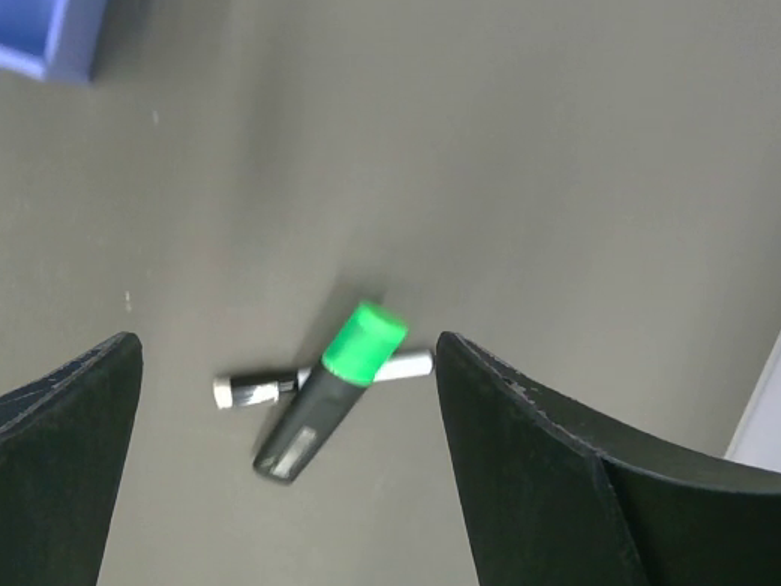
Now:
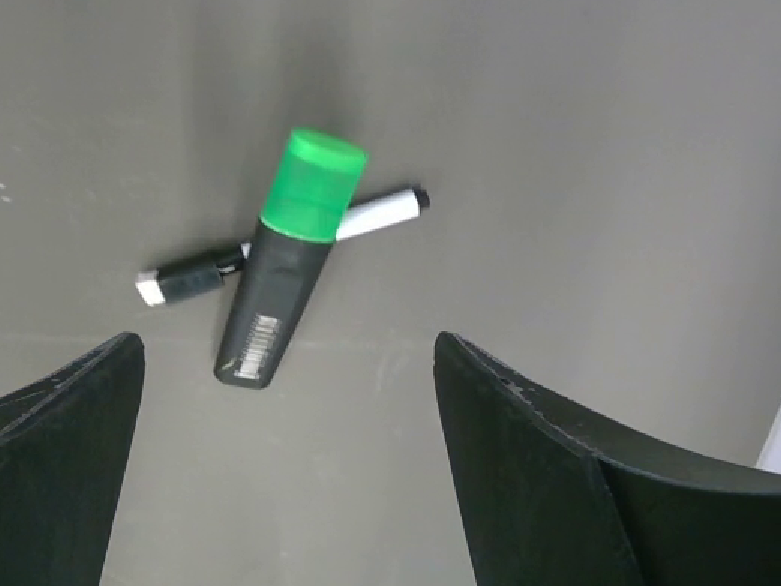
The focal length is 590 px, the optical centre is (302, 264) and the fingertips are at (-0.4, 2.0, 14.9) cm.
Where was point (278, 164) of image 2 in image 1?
[342, 324]
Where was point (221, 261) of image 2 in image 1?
[282, 382]
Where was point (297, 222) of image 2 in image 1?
[346, 367]
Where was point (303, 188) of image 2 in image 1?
[356, 344]
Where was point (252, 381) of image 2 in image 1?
[282, 477]
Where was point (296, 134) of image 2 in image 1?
[362, 304]
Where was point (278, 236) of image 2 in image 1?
[329, 374]
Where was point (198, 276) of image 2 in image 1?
[262, 390]
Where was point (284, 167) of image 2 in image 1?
[346, 326]
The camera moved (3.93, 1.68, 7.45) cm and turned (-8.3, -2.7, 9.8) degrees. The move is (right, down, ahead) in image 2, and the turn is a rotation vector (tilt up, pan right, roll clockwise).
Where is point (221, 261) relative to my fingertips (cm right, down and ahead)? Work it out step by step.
Same point in image 1: (282, 382)
Lens distortion: small
Without the rotation = (282, 382) rotated by (8.3, 2.7, -9.8) degrees = (323, 295)
Disparity in x = 323 - 221 = 102 px
Pixels from centre = 323 - 302 = 21 px
Depth = (focal length * move right - pixels from centre * move ahead) / disparity = (590 * 3.93 - 21 * 7.45) / 102 = (2318.7 - 156.45) / 102 = 2162.25 / 102 = 21.2 cm
Right of the camera = (x - centre x) * depth / focal length = (221 - 302) * 21.2 / 590 = -2.9 cm
Down from the camera = (y - centre y) * depth / focal length = (261 - 264) * 21.2 / 590 = -0.1 cm
From the fingertips = (right, down, depth) - fingertips = (-2.9, -0.1, 21.2) - (-0.4, 2.0, 14.9) = (-2.5, -2.1, 6.3) cm
Between the fingers? no
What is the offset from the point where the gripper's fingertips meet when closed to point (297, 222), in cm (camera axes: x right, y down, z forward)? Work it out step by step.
Same point in image 1: (346, 367)
Lens distortion: small
Without the rotation = (346, 367) rotated by (8.3, 2.7, -9.8) degrees = (383, 270)
Disparity in x = 383 - 297 = 86 px
Pixels from centre = 383 - 302 = 81 px
Depth = (focal length * move right - pixels from centre * move ahead) / disparity = (590 * 3.93 - 81 * 7.45) / 86 = (2318.7 - 603.45) / 86 = 1715.25 / 86 = 19.9 cm
Right of the camera = (x - centre x) * depth / focal length = (297 - 302) * 19.9 / 590 = -0.2 cm
Down from the camera = (y - centre y) * depth / focal length = (222 - 264) * 19.9 / 590 = -1.4 cm
From the fingertips = (right, down, depth) - fingertips = (-0.2, -1.4, 19.9) - (-0.4, 2.0, 14.9) = (0.2, -3.4, 5.0) cm
Between the fingers? no
